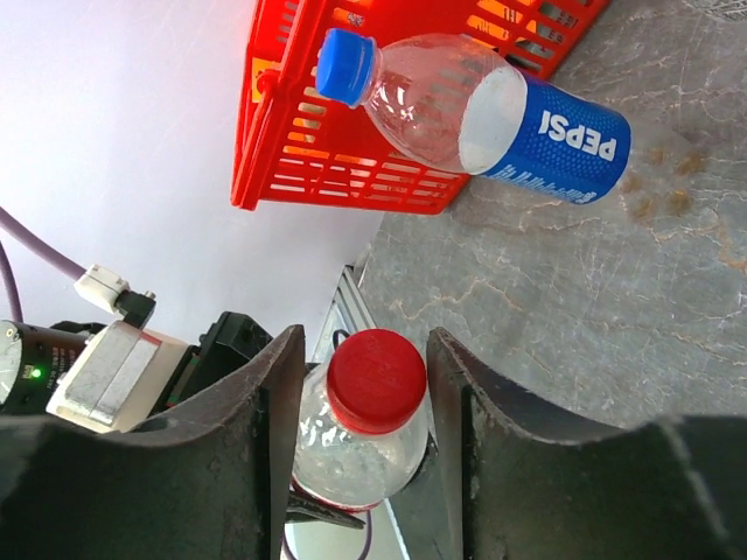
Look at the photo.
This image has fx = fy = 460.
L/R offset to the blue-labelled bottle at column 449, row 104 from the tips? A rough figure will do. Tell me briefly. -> About 40 millimetres right, I think.
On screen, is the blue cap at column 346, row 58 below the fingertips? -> No.
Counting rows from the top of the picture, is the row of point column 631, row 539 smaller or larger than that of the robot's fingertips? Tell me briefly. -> The row number is larger for point column 631, row 539.
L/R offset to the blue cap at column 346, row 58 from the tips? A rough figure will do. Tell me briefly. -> About 7 millimetres left, I think.
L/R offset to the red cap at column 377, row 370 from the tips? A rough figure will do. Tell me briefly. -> About 4 millimetres right, I think.
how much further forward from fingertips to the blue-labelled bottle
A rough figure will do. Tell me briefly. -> Approximately 115 millimetres.
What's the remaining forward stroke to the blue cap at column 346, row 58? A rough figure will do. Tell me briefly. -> That'd be 119 millimetres.
